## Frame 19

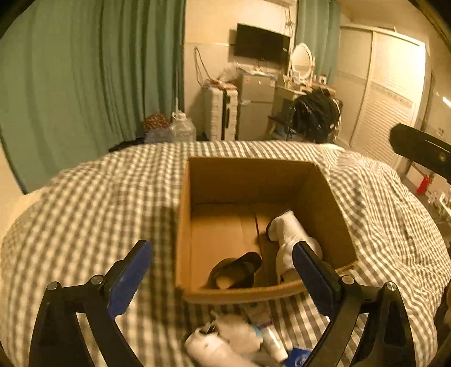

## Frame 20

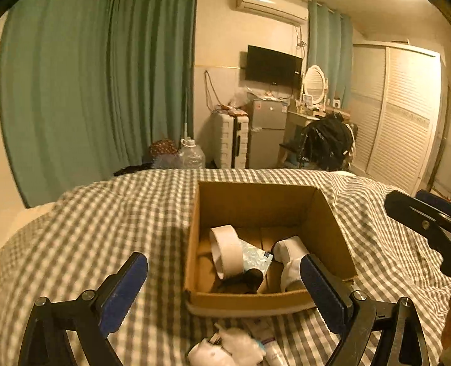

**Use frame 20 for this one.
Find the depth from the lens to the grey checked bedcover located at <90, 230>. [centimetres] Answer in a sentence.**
The depth is 23.7 cm.

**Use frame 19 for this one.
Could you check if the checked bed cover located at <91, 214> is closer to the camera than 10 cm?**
Nope.

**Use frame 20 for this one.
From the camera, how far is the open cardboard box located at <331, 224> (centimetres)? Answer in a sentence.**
It's roughly 26.2 cm from the lens.

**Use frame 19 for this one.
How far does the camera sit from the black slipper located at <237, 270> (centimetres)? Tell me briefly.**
About 23.8 cm.

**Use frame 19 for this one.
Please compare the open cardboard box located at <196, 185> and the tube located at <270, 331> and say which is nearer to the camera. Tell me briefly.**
Looks like the tube.

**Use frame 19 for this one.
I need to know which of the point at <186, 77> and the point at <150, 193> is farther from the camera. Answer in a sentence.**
The point at <186, 77> is the more distant one.

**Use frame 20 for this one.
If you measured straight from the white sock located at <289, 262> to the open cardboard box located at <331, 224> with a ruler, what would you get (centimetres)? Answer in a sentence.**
The distance is about 8.9 cm.

